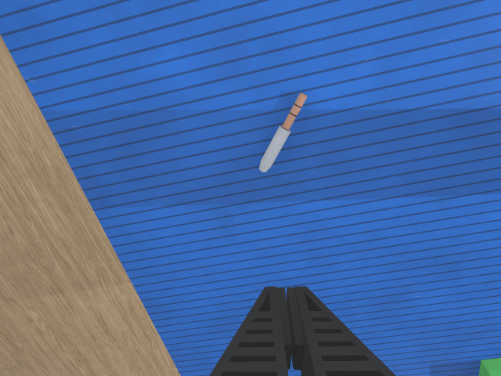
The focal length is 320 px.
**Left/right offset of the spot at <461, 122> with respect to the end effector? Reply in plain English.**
Maybe 6.2 inches right.

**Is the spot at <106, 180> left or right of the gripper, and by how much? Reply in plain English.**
5.6 inches left, roughly.

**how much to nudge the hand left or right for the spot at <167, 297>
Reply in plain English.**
4.1 inches left, roughly.

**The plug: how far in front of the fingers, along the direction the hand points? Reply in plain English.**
About 6.8 inches along the axis.

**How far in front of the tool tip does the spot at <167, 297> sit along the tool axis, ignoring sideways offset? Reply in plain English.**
Roughly 7.6 inches.

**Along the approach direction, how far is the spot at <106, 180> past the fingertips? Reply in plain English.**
Close to 7.5 inches.

